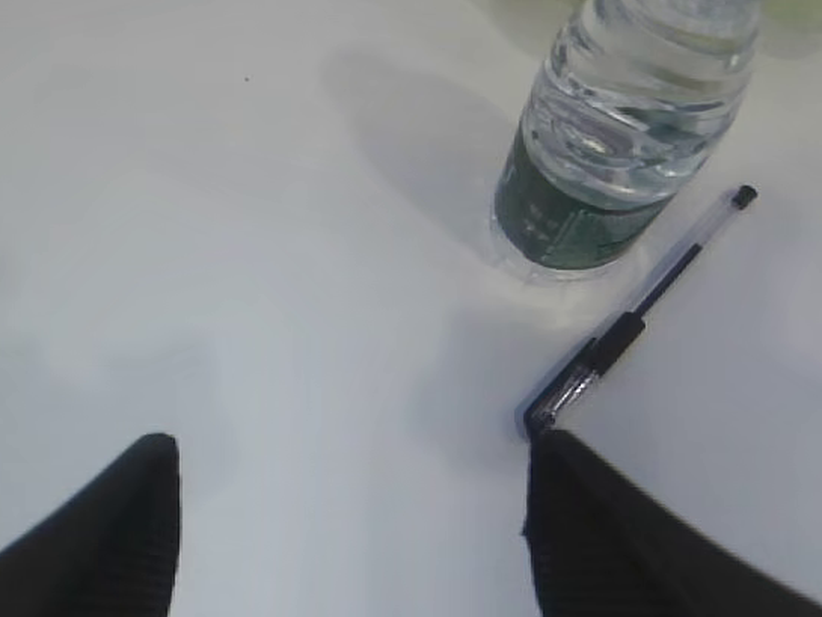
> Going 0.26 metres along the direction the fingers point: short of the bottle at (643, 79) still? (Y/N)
N
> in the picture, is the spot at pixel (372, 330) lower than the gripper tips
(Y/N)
N
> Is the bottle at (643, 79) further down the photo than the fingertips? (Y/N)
N
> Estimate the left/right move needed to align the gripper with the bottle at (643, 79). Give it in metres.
0.078 metres to the right
